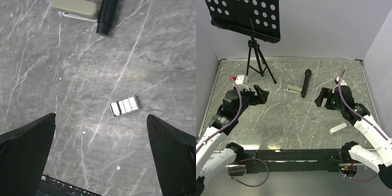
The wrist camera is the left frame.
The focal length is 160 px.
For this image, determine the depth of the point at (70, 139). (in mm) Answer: 389 mm
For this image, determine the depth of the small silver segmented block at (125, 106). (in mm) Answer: 320 mm
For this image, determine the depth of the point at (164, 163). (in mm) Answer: 102 mm
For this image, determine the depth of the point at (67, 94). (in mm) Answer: 389 mm
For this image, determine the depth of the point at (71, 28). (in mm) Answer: 380 mm
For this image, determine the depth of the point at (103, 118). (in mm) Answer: 348 mm
